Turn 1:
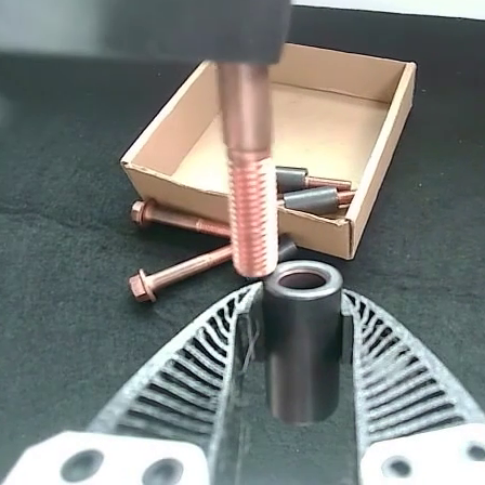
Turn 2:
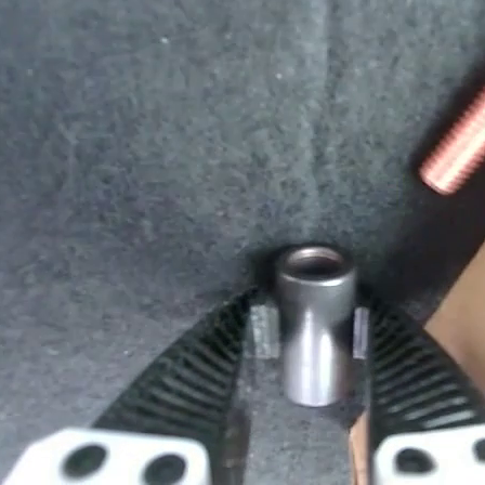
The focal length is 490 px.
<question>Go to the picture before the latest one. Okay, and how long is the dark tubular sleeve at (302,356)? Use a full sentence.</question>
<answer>In the real world, the longest dimension of the dark tubular sleeve at (302,356) is about 0.042 m.</answer>
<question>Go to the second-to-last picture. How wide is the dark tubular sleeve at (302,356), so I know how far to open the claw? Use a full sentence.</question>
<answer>The dark tubular sleeve at (302,356) measures 0.020 m across.</answer>
